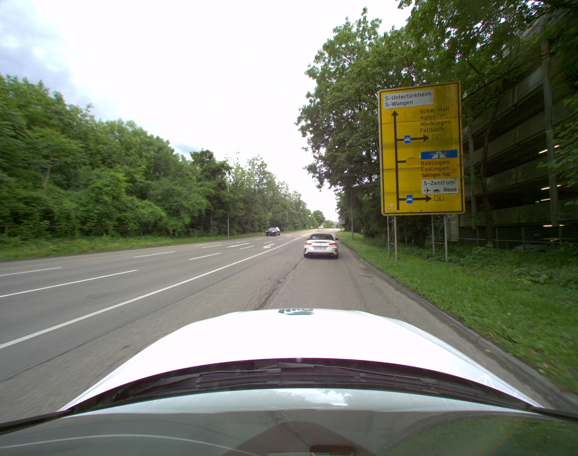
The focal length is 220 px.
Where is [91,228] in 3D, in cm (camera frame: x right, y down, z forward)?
(-1339, 13, 1433)

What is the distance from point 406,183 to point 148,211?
19.1m

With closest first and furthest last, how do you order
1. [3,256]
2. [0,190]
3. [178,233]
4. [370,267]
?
[370,267] < [3,256] < [0,190] < [178,233]

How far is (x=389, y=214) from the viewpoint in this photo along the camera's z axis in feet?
30.7

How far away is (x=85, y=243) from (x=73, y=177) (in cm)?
694

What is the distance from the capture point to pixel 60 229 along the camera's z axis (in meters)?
13.2

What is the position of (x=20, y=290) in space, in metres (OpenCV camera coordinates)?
(-6.50, 1.49, 5.15)

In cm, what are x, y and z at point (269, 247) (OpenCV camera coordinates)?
(-197, 175, 1829)

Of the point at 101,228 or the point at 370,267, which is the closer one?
the point at 370,267

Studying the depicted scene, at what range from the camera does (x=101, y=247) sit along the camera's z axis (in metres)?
13.4

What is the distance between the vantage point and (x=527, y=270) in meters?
5.39

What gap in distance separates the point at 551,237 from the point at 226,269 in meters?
19.3

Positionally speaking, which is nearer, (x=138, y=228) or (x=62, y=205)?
(x=62, y=205)

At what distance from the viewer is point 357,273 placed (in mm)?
7555

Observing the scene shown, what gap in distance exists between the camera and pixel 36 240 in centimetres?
1166

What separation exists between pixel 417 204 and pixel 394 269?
3955 millimetres

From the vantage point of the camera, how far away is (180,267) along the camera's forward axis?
27.6 ft

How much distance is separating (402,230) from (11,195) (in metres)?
22.4

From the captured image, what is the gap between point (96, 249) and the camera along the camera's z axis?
13.0 metres

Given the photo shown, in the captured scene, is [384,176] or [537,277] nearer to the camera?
[537,277]

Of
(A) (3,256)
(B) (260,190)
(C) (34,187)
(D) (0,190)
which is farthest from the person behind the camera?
(B) (260,190)

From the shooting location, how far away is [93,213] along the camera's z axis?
1421cm

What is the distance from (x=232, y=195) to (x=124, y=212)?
468 inches
